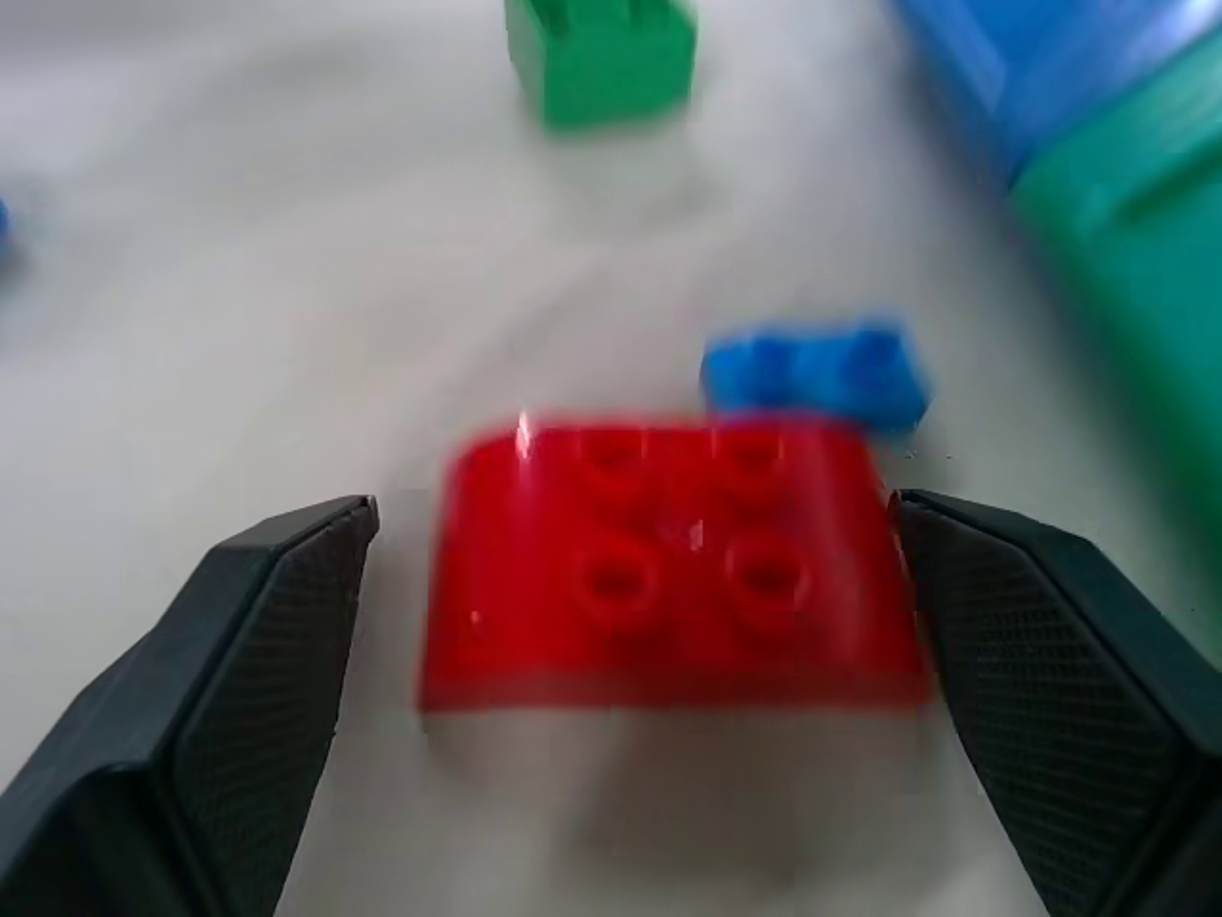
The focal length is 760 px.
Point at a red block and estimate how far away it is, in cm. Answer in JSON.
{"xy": [667, 566], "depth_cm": 8.4}
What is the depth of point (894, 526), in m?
0.098
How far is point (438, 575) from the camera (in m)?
0.096
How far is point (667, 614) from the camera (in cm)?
8.2
